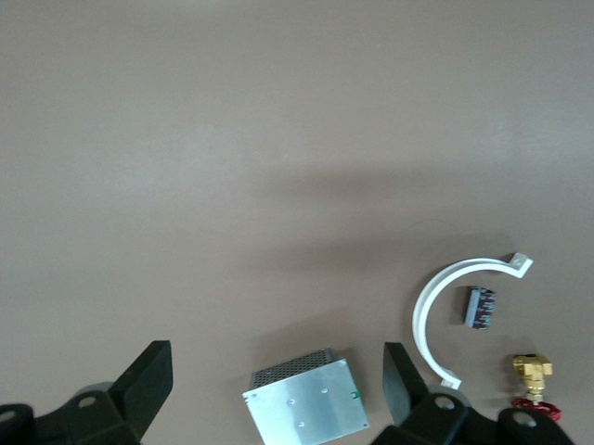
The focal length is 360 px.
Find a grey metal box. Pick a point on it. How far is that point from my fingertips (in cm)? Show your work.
Where the fingertips would meet: pixel (277, 362), depth: about 16.4 cm
Grey metal box: pixel (306, 403), depth: about 43.0 cm
Forward = object depth - fingertip depth = 43.0 - 16.4 = 26.6 cm
Right of the fingertips: about 1.8 cm
Down from the fingertips: about 15.1 cm
Straight-line distance = sqrt(forward^2 + right^2 + down^2) = sqrt(26.6^2 + 1.8^2 + 15.1^2) = 30.6 cm
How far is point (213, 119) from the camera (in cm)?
42.0
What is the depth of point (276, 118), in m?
0.42
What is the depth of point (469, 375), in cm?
47.0
